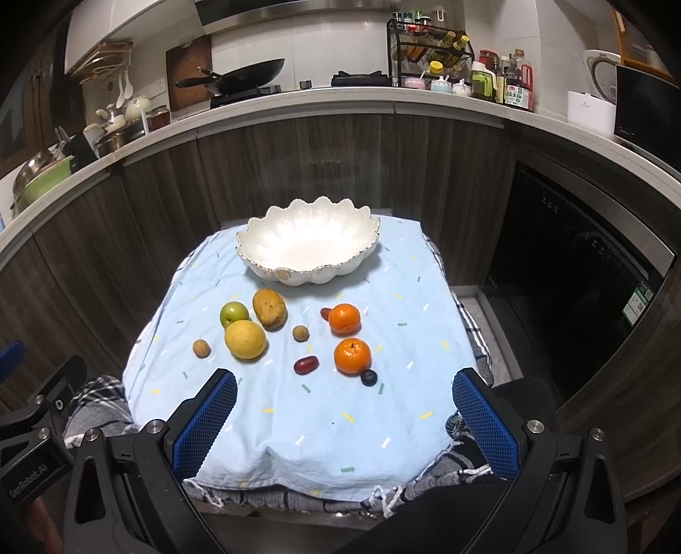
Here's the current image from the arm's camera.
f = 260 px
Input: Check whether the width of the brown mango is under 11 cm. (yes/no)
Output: Yes.
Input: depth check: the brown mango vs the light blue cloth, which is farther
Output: brown mango
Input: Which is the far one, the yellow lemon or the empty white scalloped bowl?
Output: empty white scalloped bowl
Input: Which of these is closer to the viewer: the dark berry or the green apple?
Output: dark berry
